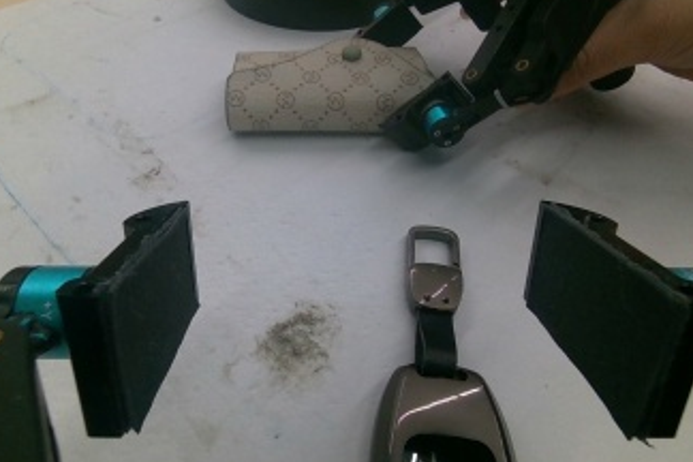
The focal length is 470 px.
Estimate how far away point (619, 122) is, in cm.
25.8
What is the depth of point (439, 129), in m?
0.209
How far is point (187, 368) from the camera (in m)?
0.162
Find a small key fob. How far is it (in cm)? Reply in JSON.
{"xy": [441, 437], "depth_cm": 13.2}
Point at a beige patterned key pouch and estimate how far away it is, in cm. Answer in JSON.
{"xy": [332, 88], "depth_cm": 22.9}
